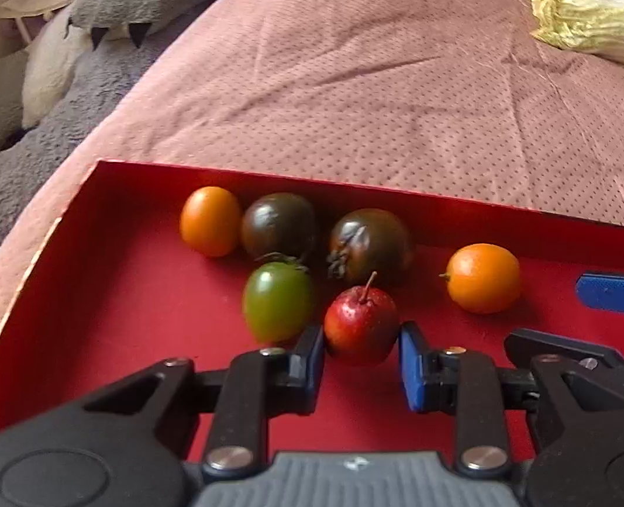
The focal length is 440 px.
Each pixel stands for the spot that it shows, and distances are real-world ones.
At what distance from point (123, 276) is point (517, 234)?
0.20 metres

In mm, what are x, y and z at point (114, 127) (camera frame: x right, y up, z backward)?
(-142, 86, -277)

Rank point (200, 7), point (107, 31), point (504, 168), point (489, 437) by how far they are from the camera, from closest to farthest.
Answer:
point (489, 437)
point (504, 168)
point (107, 31)
point (200, 7)

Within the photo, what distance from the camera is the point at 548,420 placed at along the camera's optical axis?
7.1cm

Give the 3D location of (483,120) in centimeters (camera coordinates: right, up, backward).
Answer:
(12.2, 9.5, -28.3)

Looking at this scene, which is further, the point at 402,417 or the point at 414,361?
the point at 402,417

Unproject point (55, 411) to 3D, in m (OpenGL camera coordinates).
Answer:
(-0.050, -0.031, -0.069)

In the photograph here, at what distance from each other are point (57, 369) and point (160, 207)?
4.06 inches

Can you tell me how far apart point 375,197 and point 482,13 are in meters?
0.32

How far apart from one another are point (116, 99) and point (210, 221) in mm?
540

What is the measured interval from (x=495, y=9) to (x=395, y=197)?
331mm

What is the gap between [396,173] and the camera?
0.820 ft

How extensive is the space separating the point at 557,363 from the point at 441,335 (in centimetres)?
10.4

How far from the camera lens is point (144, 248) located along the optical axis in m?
0.22

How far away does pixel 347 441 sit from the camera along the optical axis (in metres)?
0.17

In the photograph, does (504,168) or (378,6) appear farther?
(378,6)

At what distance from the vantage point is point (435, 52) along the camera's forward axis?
0.33 metres

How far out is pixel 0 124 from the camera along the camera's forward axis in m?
0.66

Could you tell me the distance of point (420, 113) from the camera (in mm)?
285

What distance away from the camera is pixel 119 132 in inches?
10.78

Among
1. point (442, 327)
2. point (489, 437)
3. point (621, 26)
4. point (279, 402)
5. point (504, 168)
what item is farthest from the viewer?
point (621, 26)

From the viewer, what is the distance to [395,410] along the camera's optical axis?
0.565 feet

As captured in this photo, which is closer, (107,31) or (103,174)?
(103,174)
